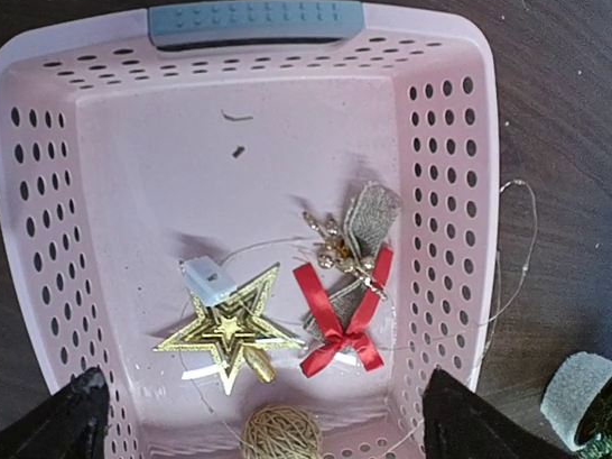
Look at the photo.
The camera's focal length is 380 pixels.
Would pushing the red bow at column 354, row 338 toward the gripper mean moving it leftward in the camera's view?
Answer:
Yes.
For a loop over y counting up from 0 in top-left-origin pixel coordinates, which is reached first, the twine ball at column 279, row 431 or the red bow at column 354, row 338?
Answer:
The red bow.
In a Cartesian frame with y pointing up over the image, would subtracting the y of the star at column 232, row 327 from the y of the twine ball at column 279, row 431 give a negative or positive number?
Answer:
Negative.
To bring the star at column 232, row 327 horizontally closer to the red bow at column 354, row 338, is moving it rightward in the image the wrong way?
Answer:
No.
